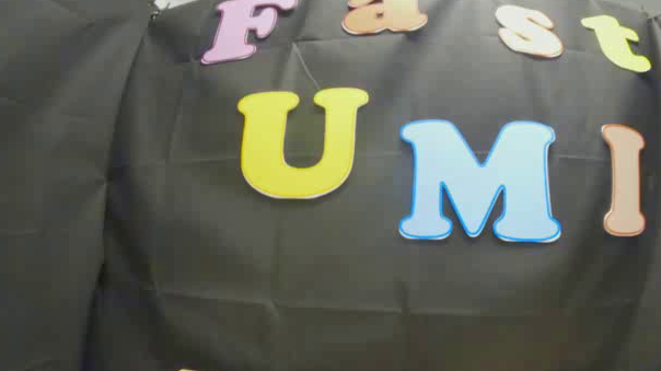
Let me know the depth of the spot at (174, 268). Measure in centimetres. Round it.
around 91 centimetres
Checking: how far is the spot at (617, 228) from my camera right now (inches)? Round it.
around 28 inches
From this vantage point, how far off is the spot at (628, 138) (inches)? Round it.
around 30 inches
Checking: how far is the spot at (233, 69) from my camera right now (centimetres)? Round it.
around 109 centimetres
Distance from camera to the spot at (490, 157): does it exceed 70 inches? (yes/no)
no
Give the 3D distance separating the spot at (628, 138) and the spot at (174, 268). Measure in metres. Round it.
around 1.39 metres
